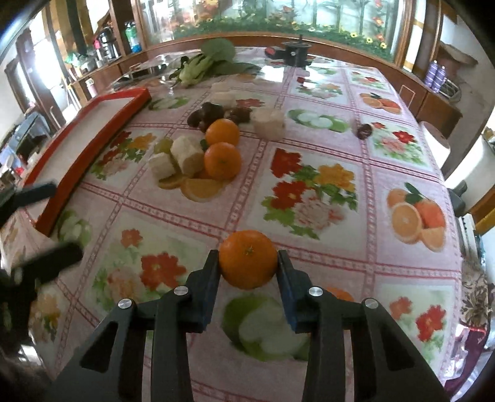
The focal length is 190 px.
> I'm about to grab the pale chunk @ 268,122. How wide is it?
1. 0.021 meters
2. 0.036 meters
2.
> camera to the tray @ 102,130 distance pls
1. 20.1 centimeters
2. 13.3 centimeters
1.
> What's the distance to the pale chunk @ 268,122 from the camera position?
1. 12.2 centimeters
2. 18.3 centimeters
2.
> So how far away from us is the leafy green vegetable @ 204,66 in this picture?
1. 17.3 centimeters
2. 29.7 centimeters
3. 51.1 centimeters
2.
